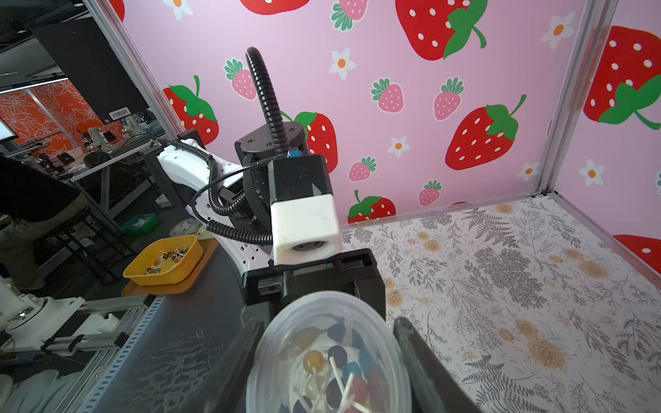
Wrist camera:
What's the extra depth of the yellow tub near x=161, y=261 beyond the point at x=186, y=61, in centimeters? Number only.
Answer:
29.3
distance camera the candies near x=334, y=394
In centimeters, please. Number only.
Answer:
9.1
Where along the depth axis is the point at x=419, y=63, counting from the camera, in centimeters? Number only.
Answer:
55.2
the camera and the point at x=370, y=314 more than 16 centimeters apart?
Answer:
no
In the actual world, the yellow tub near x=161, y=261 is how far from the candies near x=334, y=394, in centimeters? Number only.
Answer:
101.5
